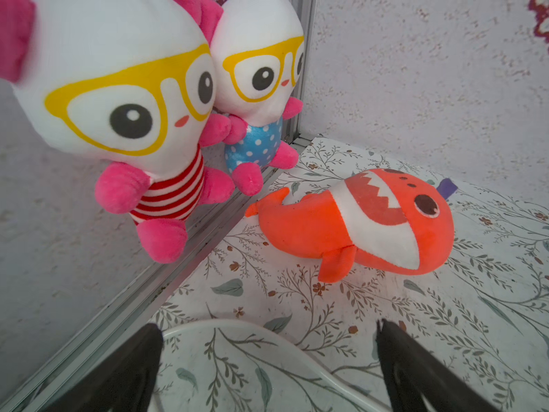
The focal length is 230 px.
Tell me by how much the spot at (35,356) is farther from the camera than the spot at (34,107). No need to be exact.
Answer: The spot at (35,356) is farther by 10 cm.
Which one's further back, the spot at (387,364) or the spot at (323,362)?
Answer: I think the spot at (323,362).
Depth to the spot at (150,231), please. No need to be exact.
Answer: Close to 20 cm.
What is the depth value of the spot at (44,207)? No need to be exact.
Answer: The spot at (44,207) sits about 19 cm away.
